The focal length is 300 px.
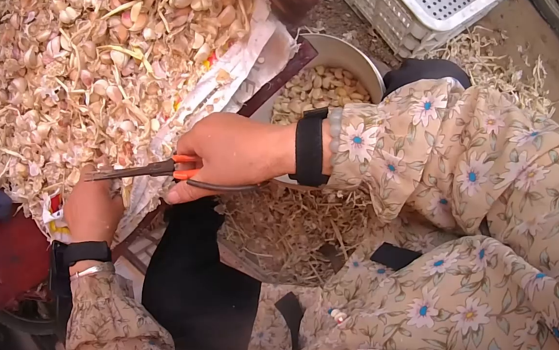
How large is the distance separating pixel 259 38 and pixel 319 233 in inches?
21.13

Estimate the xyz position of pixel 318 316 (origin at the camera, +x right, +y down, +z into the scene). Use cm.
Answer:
(4.3, 16.3, 31.6)

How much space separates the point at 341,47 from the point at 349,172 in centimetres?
33.6

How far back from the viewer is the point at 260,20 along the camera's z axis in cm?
28.4

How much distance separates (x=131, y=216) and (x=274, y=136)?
0.930 ft

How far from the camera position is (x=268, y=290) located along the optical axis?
40.4 centimetres

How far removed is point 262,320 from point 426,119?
0.334 m

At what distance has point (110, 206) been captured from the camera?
1.074 feet

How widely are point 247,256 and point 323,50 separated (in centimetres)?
56.1

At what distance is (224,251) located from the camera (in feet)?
2.533

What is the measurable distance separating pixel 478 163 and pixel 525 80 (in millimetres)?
711

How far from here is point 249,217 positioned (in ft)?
2.387

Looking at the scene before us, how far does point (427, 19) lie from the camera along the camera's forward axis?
14.83 inches

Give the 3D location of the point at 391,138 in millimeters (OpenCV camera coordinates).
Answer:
(82, -26, 209)

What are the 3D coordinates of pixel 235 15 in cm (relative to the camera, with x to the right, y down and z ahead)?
(-5.4, -18.8, 31.7)

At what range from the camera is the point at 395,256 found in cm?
30.2

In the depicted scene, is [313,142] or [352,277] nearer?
[313,142]

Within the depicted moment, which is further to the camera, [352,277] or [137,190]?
[137,190]

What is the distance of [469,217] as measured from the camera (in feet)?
0.618

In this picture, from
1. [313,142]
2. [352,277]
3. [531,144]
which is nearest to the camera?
[531,144]

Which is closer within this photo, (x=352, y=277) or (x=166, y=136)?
(x=352, y=277)

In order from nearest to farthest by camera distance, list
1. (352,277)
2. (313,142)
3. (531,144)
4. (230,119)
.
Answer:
(531,144) < (313,142) < (230,119) < (352,277)

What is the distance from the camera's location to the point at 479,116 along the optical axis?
0.179 metres
